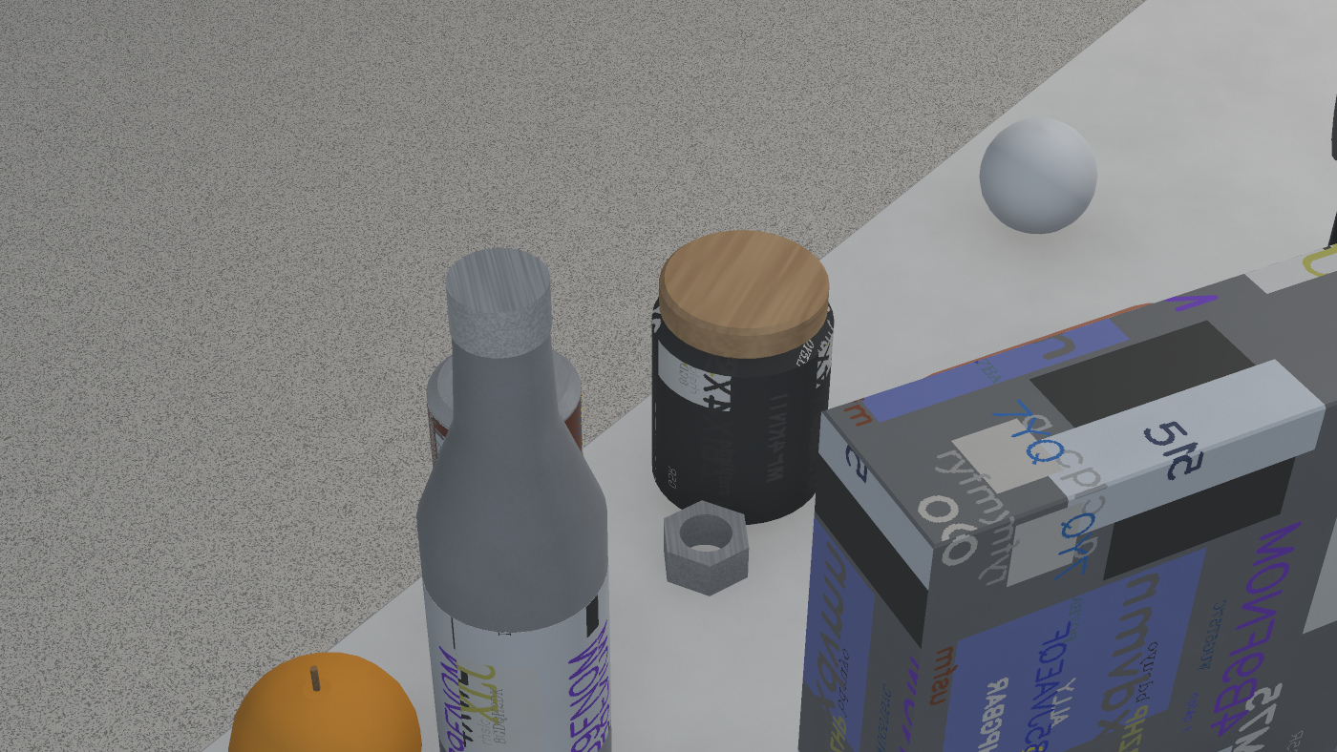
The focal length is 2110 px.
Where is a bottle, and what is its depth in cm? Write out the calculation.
Pixel: (513, 532)
Endpoints: (419, 503), (605, 498)
Size in pixels = sqrt((605 - 419)**2 + (503 - 498)**2) = 186 px
Physical size ~ 5.8 cm
Depth = focal length * physical size / size in pixels = 2110 * 5.8 / 186 = 65.8 cm
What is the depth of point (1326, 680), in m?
0.673
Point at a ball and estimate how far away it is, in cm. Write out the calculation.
Pixel: (1038, 176)
Endpoints: (996, 217), (1079, 134)
Size in pixels = sqrt((1079 - 996)**2 + (217 - 134)**2) = 117 px
Physical size ~ 5.4 cm
Depth = focal length * physical size / size in pixels = 2110 * 5.4 / 117 = 97.4 cm
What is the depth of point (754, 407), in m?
0.807
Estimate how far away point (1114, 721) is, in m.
0.629
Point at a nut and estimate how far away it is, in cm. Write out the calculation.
Pixel: (706, 532)
Endpoints: (706, 502), (706, 595)
Size in pixels = 595 - 502 = 93 px
Physical size ~ 3.8 cm
Depth = focal length * physical size / size in pixels = 2110 * 3.8 / 93 = 86.2 cm
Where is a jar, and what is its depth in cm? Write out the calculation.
Pixel: (740, 373)
Endpoints: (729, 508), (749, 230)
Size in pixels = sqrt((749 - 729)**2 + (508 - 230)**2) = 279 px
Physical size ~ 11.1 cm
Depth = focal length * physical size / size in pixels = 2110 * 11.1 / 279 = 83.9 cm
